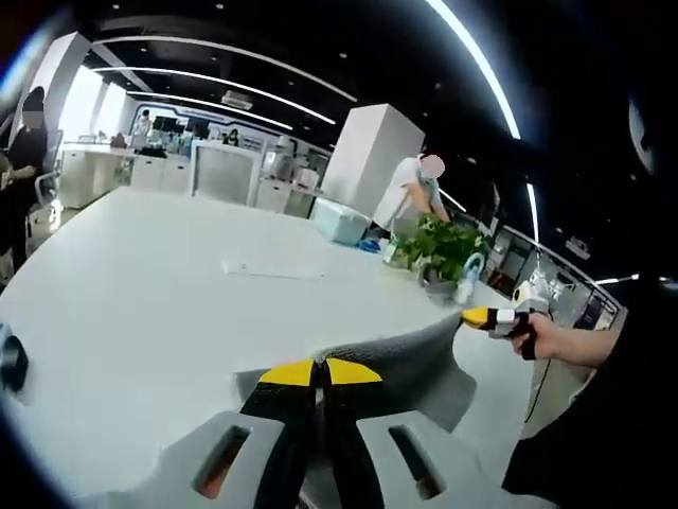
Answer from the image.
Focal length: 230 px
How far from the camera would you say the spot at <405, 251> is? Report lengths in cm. 86.0 centimeters
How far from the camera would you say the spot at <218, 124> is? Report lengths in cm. 485.6 centimeters
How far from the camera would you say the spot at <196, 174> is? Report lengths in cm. 103.1 centimeters
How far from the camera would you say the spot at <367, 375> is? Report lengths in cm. 8.9 centimeters
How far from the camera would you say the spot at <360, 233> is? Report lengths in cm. 96.0 centimeters
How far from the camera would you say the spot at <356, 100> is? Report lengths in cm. 335.8 centimeters
